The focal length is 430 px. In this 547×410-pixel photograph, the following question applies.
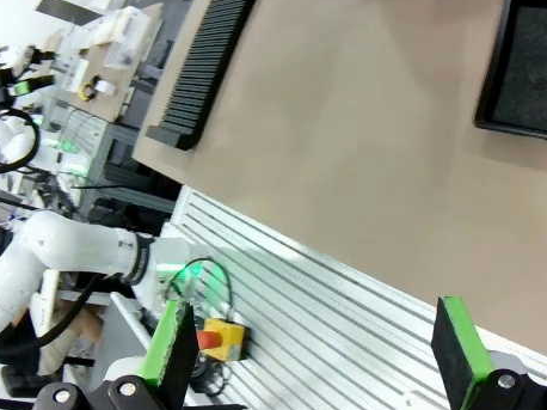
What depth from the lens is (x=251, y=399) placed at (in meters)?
0.83

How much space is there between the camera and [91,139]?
6.646 ft

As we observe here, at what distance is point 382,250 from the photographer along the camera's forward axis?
0.51m

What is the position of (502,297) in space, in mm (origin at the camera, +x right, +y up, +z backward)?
(232, -97, -389)

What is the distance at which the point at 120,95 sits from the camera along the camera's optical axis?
1.86m

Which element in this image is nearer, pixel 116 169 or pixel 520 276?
pixel 520 276

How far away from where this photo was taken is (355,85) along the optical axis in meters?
0.60

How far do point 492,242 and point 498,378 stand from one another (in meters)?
0.36

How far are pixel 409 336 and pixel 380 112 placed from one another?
33.6 centimetres

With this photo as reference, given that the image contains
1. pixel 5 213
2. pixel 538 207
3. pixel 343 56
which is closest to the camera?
pixel 538 207

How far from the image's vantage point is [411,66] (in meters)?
0.53

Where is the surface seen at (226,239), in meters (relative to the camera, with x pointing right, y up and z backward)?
(-0.110, -0.080, -0.989)

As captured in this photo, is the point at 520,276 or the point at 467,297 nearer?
the point at 520,276

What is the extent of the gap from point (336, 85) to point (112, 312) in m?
0.97

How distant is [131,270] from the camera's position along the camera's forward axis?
3.227 ft

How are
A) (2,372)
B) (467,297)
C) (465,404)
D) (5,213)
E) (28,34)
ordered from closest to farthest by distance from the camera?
(465,404)
(467,297)
(2,372)
(5,213)
(28,34)

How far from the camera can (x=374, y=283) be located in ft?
2.24

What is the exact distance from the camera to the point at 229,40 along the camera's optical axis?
0.86 meters

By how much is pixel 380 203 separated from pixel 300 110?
0.756 feet

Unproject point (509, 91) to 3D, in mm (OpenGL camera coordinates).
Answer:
(259, 124, -412)

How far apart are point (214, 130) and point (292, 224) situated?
31.5 centimetres

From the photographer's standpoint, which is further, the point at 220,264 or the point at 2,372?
the point at 2,372

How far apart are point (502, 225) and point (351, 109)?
281mm
